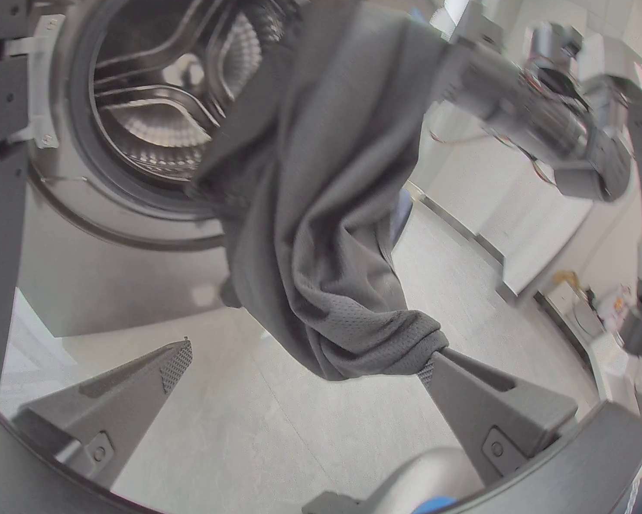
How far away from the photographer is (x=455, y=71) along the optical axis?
0.353 ft

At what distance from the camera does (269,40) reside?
37.4 centimetres

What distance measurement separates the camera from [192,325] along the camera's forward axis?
45.7 centimetres

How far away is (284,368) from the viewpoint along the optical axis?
496 mm

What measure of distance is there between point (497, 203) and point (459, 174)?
0.458 metres

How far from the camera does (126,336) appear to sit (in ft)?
1.154

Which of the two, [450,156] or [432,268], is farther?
[450,156]

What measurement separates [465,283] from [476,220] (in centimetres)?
103.8

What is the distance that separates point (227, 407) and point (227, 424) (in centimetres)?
3.4

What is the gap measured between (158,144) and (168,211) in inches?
11.41

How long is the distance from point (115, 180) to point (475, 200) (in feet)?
8.165

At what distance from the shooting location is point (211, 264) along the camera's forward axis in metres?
0.378

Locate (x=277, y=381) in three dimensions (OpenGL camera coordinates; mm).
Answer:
(-90, -280, -465)

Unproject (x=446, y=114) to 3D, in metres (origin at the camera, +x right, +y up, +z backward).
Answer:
(1.006, 1.056, -1.414)

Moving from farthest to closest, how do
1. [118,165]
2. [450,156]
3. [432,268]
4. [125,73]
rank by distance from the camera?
[450,156]
[432,268]
[125,73]
[118,165]

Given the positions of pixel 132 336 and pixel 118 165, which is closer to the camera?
pixel 118 165

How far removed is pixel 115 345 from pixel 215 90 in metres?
0.588

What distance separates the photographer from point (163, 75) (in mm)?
289

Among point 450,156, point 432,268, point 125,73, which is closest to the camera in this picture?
point 125,73

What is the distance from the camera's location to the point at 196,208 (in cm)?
28.0

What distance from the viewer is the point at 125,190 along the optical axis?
0.196 m

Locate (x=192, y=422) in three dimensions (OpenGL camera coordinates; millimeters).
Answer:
(-223, -315, -324)

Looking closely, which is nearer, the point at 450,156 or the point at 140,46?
the point at 140,46
